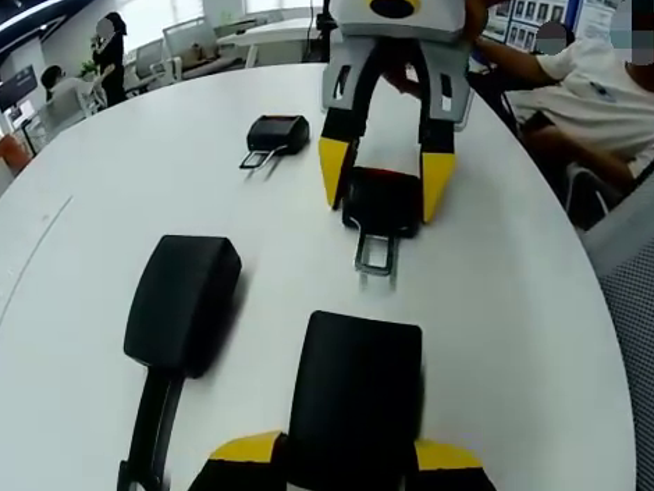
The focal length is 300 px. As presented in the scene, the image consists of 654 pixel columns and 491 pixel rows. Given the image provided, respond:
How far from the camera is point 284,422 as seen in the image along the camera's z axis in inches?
4.47

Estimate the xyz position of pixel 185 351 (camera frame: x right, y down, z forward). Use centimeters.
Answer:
(-6.6, 4.6, 11.9)

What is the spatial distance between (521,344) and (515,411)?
41 mm

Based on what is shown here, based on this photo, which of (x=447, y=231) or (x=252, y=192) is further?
(x=252, y=192)

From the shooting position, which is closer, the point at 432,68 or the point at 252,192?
the point at 432,68

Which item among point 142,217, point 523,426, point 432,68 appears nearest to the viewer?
point 523,426

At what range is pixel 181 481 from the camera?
90 millimetres

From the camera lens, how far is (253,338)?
0.142 m

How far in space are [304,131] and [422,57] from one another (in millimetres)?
136

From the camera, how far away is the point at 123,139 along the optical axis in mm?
348

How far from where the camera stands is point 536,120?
2.243 ft

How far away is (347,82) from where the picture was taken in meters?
0.185

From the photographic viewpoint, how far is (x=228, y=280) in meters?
0.154

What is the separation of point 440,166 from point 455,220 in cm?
4.7

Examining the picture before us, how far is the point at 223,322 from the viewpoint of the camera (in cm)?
14.9

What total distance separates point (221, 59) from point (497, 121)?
2.524 metres

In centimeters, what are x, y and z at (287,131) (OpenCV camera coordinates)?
(-3.6, -10.6, 25.5)

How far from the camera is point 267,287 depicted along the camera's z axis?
0.164 metres

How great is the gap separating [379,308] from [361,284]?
0.059 feet

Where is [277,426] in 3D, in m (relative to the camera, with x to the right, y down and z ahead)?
(-0.023, 0.080, 0.112)

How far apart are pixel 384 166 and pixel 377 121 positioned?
0.339ft

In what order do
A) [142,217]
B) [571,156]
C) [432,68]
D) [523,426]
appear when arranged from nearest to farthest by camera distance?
[523,426], [432,68], [142,217], [571,156]

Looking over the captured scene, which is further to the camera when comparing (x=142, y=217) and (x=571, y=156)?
(x=571, y=156)
